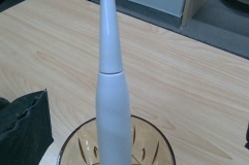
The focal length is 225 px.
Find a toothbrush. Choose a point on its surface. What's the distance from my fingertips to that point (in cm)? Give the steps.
Where the fingertips would meet: at (147, 98), depth ≈ 11.2 cm
Toothbrush: at (111, 117), depth ≈ 14.6 cm
Forward = object depth − fingertip depth = 14.6 − 11.2 = 3.4 cm
Right of the fingertips ≈ -2.0 cm
Down from the fingertips ≈ 1.4 cm
Straight-line distance = √(forward² + right² + down²) = √(3.4² + (-2.0)² + 1.4²) = 4.2 cm
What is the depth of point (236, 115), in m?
0.29
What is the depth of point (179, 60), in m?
0.37
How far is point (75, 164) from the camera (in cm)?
17.7
